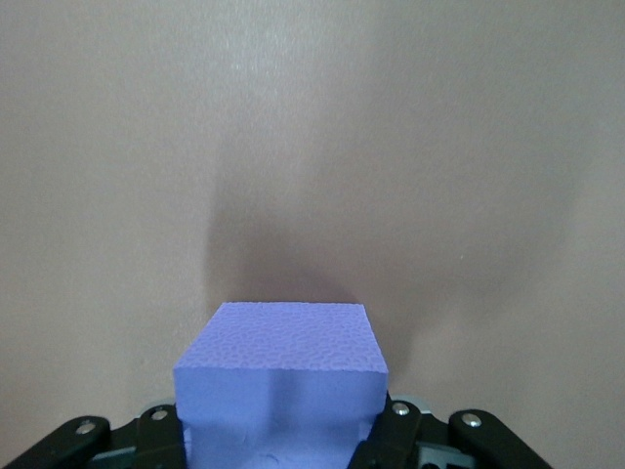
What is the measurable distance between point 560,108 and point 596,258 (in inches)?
2.53

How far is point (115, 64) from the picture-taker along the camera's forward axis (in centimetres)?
15.1

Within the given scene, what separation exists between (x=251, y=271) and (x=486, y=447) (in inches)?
4.20

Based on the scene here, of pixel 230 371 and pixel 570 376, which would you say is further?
pixel 570 376

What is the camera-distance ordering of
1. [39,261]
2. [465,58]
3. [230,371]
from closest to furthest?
[230,371]
[465,58]
[39,261]

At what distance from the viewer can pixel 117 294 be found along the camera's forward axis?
0.168 meters

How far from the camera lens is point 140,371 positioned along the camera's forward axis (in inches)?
6.77

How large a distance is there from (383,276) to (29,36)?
174 millimetres

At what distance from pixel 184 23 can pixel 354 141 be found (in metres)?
0.082

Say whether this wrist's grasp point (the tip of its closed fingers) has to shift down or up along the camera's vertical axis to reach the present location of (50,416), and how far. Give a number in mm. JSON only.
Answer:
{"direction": "down", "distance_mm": 25}

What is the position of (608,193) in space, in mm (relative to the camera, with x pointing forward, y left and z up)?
(153, -120, 17)

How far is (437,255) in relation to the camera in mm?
160

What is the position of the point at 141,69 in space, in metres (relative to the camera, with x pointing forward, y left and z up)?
(0.151, 0.070, 0.067)

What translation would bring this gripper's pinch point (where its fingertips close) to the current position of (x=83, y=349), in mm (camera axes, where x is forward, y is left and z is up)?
(7, 95, 8)

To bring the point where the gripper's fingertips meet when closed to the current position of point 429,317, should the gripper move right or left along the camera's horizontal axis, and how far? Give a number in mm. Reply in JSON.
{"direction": "right", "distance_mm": 61}

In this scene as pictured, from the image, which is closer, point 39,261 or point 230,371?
point 230,371

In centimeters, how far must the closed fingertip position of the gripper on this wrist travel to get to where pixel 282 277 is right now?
4.2

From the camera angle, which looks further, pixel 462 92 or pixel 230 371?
pixel 462 92

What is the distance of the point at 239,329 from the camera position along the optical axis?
0.428 feet

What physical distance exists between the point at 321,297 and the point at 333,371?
63 mm

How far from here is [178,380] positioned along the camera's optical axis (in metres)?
0.103

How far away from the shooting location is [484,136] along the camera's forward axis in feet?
0.495

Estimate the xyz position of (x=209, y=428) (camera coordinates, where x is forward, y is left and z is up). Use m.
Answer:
(0.104, 0.029, -0.053)

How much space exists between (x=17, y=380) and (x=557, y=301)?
0.246 m

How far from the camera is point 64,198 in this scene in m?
0.162

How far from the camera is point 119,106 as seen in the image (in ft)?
0.506

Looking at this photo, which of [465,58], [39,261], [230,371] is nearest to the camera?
[230,371]
